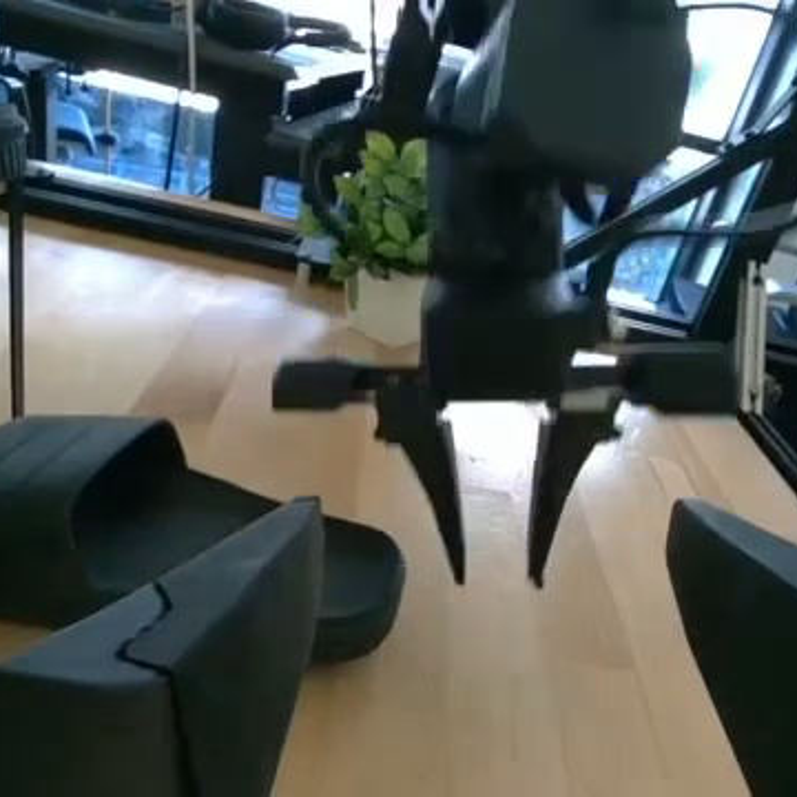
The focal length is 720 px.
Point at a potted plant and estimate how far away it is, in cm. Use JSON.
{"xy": [381, 209], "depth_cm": 54.0}
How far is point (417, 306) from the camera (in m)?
0.58
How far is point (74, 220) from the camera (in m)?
0.69
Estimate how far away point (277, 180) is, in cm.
102.4
